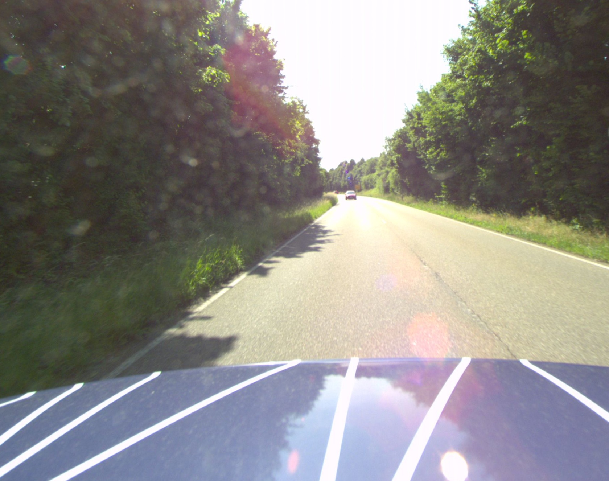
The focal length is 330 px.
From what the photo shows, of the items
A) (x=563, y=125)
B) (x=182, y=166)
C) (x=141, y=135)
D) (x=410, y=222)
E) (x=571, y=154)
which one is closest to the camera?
(x=563, y=125)

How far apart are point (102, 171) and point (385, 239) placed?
7860 mm

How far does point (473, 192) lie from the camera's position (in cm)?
1833

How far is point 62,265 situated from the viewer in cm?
761

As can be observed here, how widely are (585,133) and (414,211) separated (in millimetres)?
15541

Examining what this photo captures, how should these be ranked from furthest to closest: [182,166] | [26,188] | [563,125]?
[182,166] → [563,125] → [26,188]

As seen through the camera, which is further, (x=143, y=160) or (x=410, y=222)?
(x=410, y=222)

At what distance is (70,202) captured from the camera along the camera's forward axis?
8578 millimetres

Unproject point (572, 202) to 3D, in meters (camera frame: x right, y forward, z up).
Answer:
(8.54, 9.29, 1.13)

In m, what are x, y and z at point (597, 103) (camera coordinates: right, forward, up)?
(7.16, 6.70, 3.27)

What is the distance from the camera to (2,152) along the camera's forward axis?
6032 millimetres

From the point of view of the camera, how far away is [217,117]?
35.1ft

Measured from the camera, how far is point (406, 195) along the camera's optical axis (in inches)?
1603

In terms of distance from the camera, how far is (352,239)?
11116mm

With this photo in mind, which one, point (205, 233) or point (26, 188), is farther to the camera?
point (205, 233)

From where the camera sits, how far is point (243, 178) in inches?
729

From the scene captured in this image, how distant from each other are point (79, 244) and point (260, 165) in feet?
40.9

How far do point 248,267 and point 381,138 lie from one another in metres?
71.0

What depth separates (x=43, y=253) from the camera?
23.0 ft

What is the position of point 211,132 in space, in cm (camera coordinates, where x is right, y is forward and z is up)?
(-314, 1166, 375)

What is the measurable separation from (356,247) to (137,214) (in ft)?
18.4

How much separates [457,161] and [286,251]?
15.0 m

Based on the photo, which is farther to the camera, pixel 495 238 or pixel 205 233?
pixel 205 233
